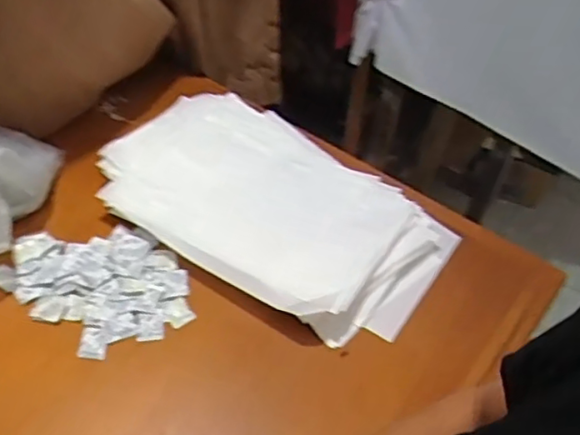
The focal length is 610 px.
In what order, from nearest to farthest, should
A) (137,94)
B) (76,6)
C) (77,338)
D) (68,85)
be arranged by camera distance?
(77,338), (76,6), (68,85), (137,94)

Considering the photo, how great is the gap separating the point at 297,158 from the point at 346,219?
0.14 meters

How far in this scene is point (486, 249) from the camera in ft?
2.86

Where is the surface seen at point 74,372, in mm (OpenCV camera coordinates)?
(-243, 175, 676)

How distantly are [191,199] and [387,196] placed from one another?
0.902ft

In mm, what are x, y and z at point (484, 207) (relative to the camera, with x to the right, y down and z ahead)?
(594, -28, 1897)

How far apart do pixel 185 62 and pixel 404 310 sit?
2.115 ft

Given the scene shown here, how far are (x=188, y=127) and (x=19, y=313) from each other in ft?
1.19

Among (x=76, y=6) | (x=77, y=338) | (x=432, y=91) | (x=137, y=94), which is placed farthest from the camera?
(x=432, y=91)

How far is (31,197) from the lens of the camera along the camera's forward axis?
0.78 metres

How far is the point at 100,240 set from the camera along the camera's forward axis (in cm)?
78.8

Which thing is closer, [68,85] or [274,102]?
[68,85]

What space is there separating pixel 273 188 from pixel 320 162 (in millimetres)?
91

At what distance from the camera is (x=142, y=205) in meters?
0.80

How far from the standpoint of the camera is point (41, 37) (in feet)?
2.58

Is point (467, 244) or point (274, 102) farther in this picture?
point (274, 102)

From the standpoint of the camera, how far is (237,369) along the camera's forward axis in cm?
71.7

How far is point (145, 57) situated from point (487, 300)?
594mm

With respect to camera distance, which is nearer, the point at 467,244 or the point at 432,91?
the point at 467,244

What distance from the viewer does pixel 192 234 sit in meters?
0.78

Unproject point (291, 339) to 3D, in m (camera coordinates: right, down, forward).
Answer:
(0.002, 0.147, 0.730)

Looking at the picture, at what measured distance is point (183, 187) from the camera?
84.8 centimetres

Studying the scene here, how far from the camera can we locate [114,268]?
746mm
